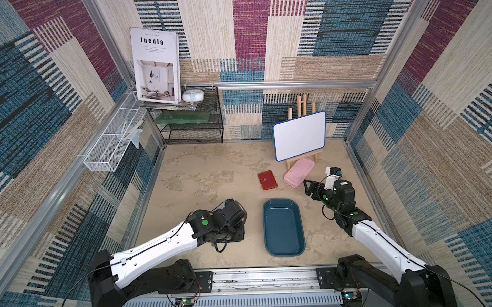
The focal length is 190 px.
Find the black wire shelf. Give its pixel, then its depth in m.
(211, 132), 1.216 m
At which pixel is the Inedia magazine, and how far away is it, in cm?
(158, 79), 81.0 cm
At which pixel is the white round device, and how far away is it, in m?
(188, 95), 0.875 m
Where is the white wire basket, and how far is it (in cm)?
(106, 155), 71.8 cm
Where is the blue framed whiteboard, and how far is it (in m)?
(303, 135), 0.954 m
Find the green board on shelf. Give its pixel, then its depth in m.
(164, 117), 1.018 m
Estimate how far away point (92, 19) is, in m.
0.721
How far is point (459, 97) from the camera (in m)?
0.606
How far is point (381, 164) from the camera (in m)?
0.977
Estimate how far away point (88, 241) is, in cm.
69.1
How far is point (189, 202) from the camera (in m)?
0.973
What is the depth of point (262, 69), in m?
0.919
